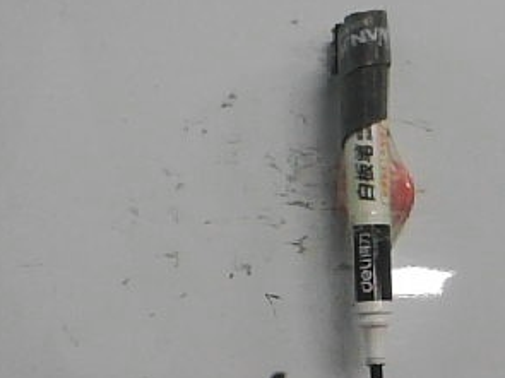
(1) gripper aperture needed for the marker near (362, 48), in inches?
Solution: 0.6 in
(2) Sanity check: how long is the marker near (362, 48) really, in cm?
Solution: 13.5 cm
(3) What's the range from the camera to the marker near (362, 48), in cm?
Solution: 30.7 cm
